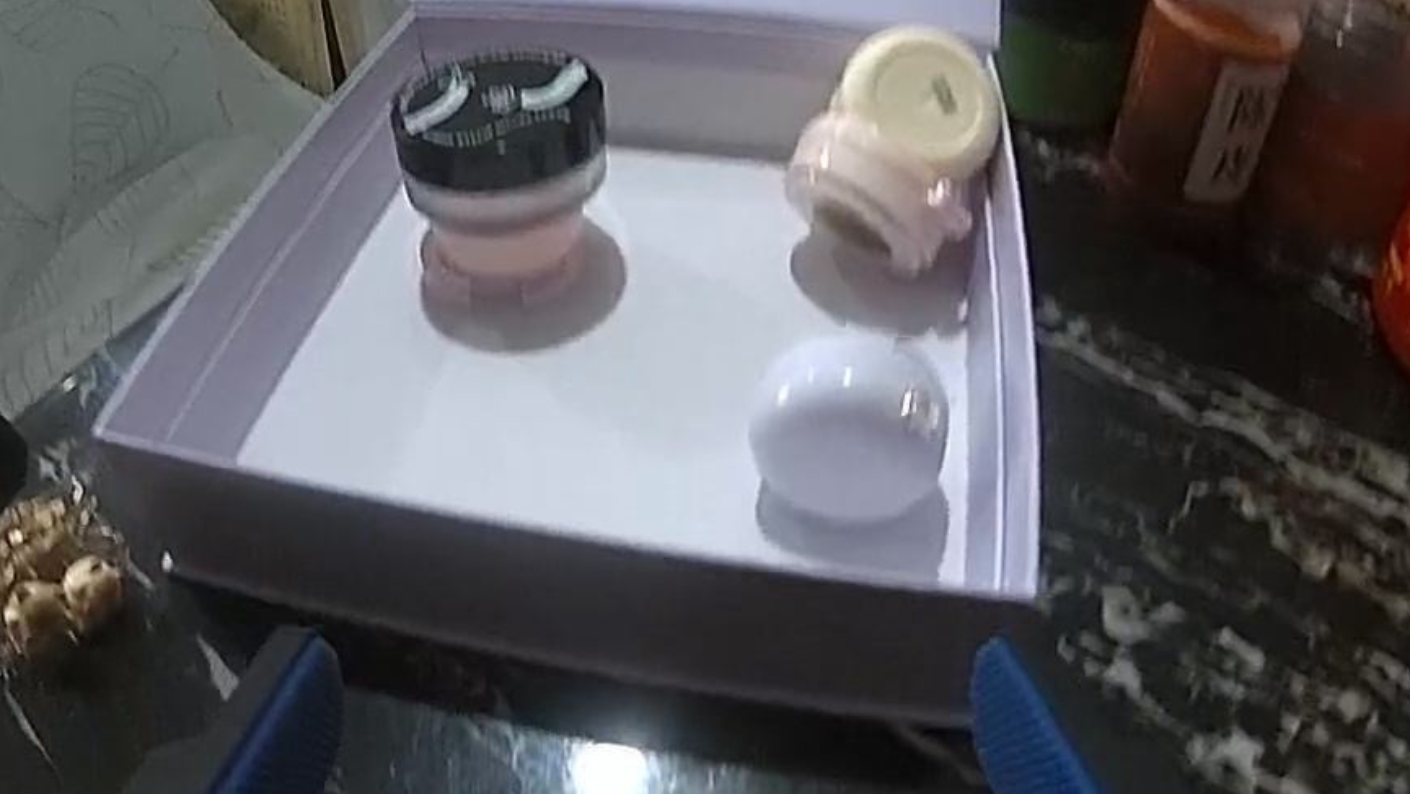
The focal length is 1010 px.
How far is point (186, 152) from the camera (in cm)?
84.5
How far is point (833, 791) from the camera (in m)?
0.22
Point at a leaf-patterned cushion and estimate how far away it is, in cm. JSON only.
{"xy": [15, 83], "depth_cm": 70.9}
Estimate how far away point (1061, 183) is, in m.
0.38
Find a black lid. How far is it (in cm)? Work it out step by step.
Position in the image: (496, 121)
Endpoints: (393, 133), (603, 109)
Apparent size = √((603 - 393)² + (133 - 109)²) = 211 px
True size ≈ 6.5 cm
Distance from the camera = focal length · true size / apparent size = 1010 · 6.5 / 211 = 31.1 cm
